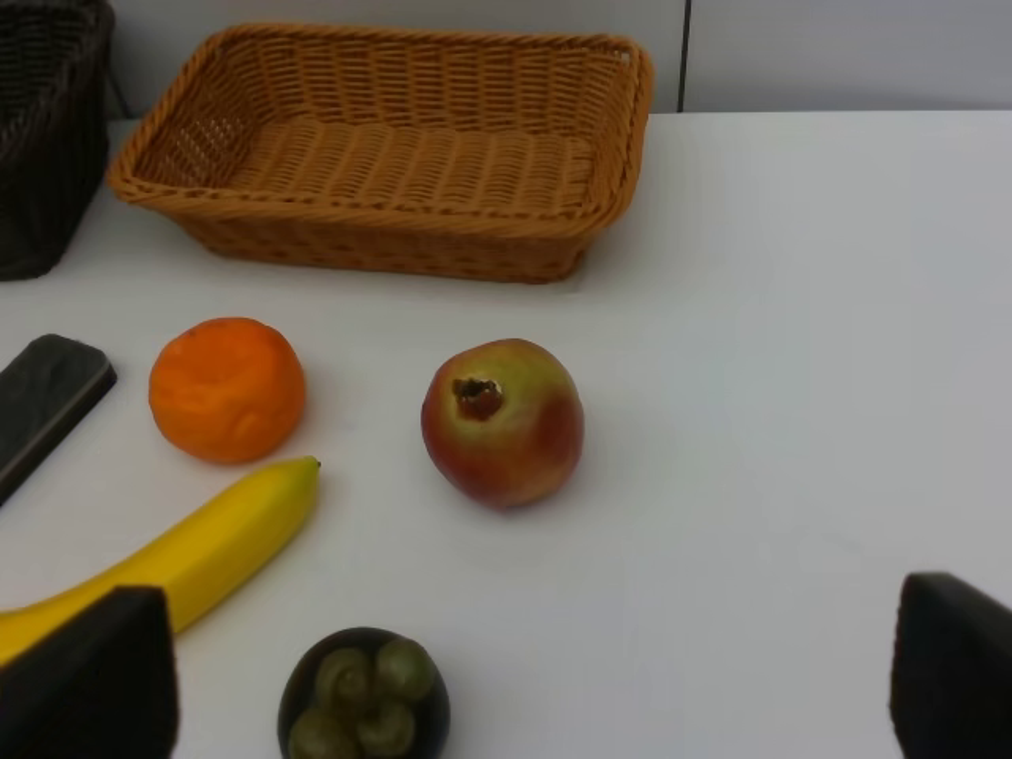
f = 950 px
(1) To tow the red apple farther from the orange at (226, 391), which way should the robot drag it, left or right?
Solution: right
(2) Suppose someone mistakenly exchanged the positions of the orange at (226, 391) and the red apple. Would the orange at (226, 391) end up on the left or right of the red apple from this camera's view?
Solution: right
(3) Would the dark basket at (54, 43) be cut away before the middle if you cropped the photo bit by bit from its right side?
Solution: no
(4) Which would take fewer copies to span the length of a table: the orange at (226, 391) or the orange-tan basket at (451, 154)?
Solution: the orange-tan basket
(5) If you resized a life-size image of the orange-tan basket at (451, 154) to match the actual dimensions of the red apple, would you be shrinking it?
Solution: yes
